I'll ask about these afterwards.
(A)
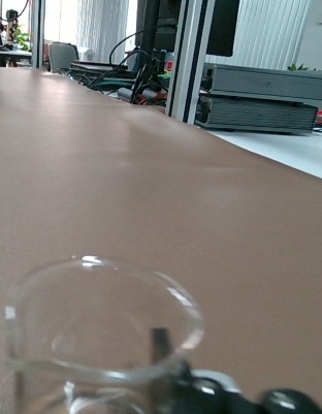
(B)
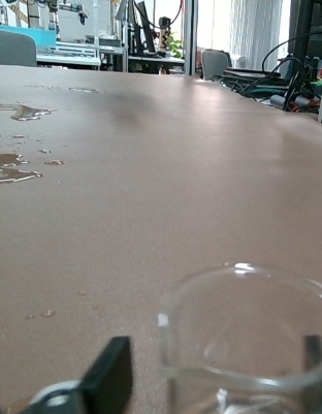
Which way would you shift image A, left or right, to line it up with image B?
right
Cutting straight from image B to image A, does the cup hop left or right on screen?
left
